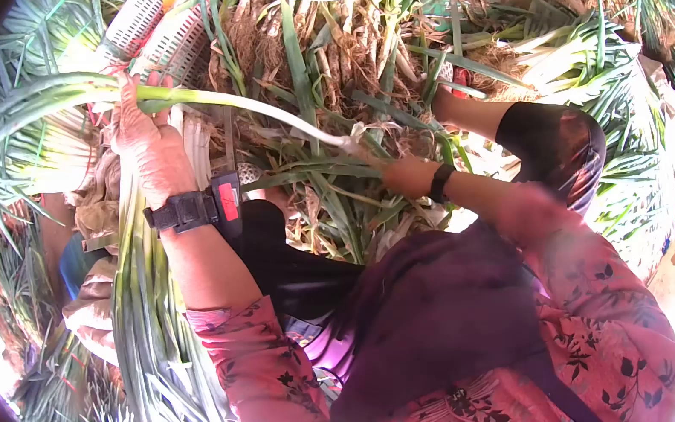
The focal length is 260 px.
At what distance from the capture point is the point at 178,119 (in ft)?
1.417

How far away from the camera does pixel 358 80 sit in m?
0.579

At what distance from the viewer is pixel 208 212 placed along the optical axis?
9.89 inches

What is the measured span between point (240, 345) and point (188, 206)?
0.149 m

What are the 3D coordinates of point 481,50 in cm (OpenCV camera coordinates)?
(42.1, -48.5, 58.6)

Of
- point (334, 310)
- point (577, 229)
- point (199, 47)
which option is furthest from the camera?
point (199, 47)

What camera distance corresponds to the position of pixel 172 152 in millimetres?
224

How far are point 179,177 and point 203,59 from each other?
65.2 cm

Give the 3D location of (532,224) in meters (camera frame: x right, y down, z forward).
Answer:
(0.249, 0.017, 0.266)

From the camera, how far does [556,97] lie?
54.9 cm

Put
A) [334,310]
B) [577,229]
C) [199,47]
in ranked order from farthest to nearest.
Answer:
[199,47] > [334,310] > [577,229]

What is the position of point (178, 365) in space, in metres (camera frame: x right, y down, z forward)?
(-0.290, 0.271, 0.343)

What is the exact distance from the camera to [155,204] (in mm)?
211

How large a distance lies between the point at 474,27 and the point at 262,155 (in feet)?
2.774

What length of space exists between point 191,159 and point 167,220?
329mm

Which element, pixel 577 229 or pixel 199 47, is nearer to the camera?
pixel 577 229

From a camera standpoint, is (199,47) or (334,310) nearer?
(334,310)

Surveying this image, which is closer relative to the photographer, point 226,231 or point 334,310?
point 226,231

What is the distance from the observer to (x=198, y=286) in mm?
224

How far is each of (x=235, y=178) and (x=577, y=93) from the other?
100.7cm

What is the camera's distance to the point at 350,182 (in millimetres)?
656

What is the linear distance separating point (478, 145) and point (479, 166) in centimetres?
6.6

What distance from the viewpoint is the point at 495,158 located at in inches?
24.94
